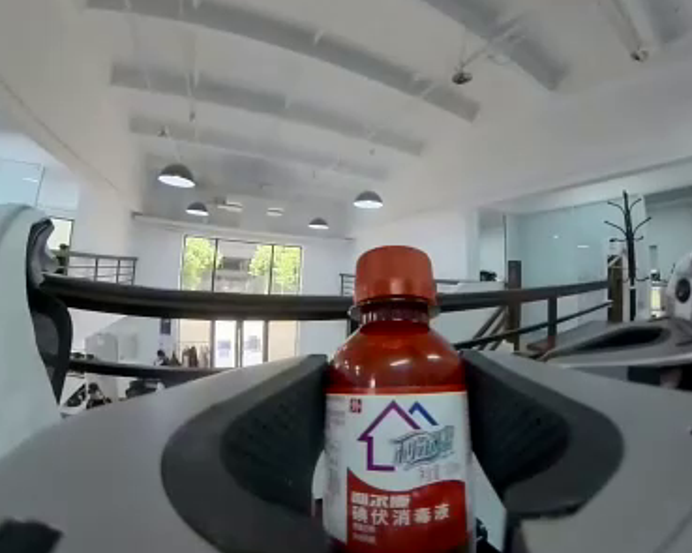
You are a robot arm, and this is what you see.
- Tell me how far into the scene the spot at pixel [539, 49] sits, measured from the camera.
- 7.0 ft
- Give me the range from the camera to the spot at pixel [392, 45].
- 8.8 ft
- distance camera the spot at pixel [182, 102]
- 12.3 ft
- Compute the depth difference, the spot at pixel [469, 216] minus the spot at pixel [614, 40].
- 10.7 ft
- How far does the camera sit from the spot at pixel [644, 160]?
- 6.4 ft
- Work out how far the spot at pixel [389, 49] is from the camera's viewpoint.
- 9.0 ft
